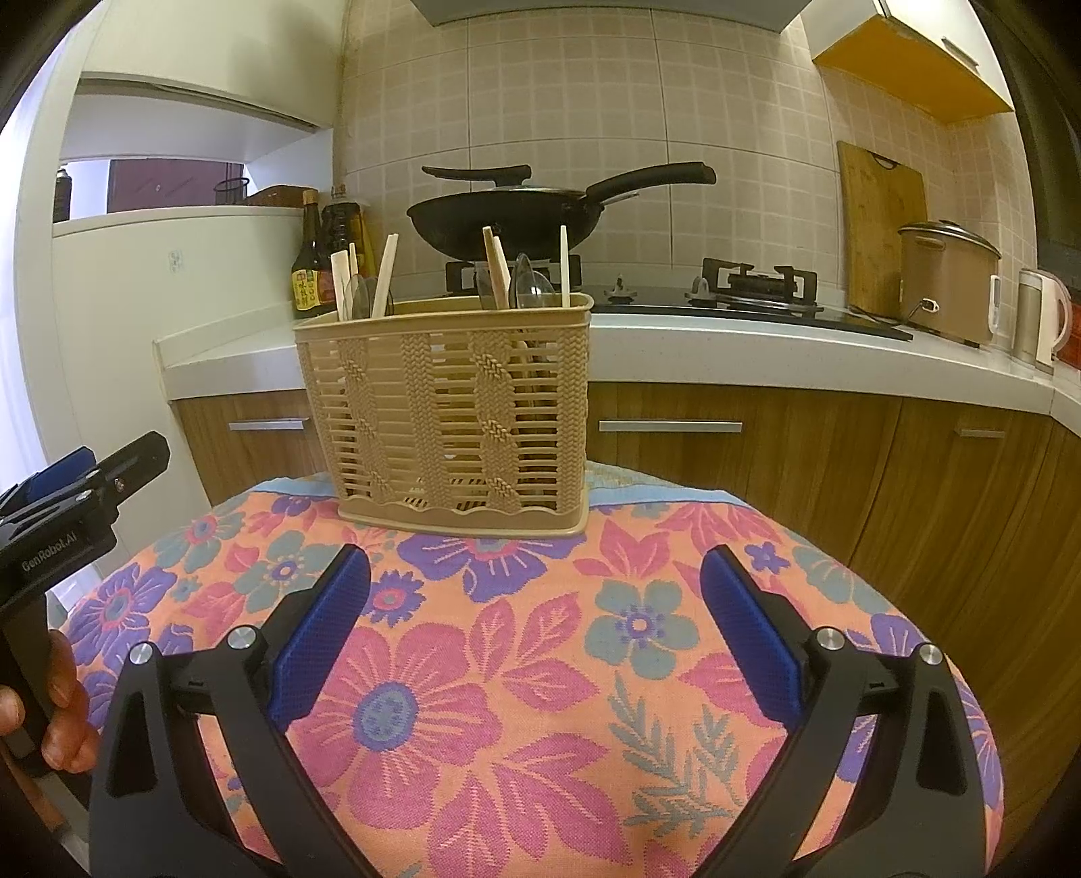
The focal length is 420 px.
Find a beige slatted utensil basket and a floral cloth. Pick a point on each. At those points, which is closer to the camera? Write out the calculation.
Beige slatted utensil basket: at (448, 410), depth ≈ 23.5 cm
Floral cloth: at (523, 705), depth ≈ 15.9 cm
Depths: 15.9 < 23.5
Closer to the camera: floral cloth
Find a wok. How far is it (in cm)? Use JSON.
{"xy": [527, 217], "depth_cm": 50.7}
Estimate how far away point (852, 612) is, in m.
0.178
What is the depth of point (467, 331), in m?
0.213
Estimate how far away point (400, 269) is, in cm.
92.5
